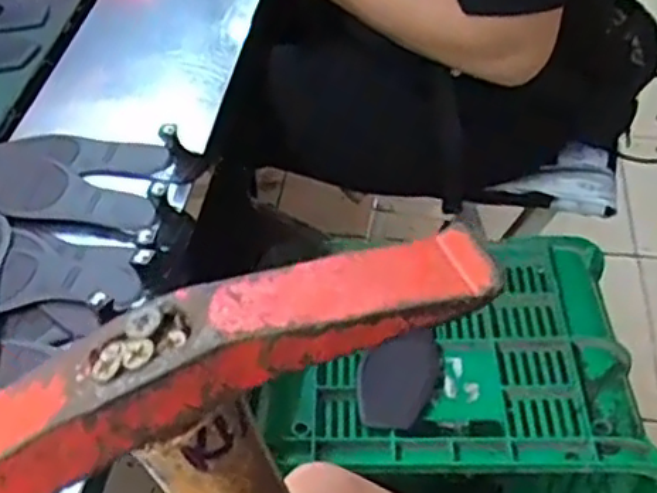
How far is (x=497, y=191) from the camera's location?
3.321ft

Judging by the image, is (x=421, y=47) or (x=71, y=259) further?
(x=421, y=47)

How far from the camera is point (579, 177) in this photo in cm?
99.5

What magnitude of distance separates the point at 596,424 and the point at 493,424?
0.098 meters

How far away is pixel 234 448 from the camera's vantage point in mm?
182

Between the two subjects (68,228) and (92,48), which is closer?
(68,228)

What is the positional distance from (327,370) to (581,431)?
24.9 cm

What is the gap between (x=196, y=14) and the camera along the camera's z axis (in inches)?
39.90

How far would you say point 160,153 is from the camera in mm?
746

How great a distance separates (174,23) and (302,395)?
0.464 metres

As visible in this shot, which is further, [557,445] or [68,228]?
[557,445]

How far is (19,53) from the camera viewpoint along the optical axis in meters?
0.918

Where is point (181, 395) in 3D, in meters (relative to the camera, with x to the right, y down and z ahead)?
(-0.029, 0.030, 0.164)

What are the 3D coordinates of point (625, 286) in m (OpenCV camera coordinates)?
(0.592, 0.081, 1.680)

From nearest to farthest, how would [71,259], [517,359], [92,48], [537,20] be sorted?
[71,259] → [537,20] → [517,359] → [92,48]

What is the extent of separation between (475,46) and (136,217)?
1.114 ft

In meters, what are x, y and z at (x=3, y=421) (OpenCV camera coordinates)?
(-0.066, 0.036, 0.167)

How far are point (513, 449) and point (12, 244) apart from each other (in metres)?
0.485

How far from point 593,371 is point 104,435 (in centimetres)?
76.4

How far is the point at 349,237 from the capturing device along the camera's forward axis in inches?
68.73

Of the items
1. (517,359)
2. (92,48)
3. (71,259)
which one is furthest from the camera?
(92,48)

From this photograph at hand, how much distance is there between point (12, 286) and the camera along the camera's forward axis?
2.094ft

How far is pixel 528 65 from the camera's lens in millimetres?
772
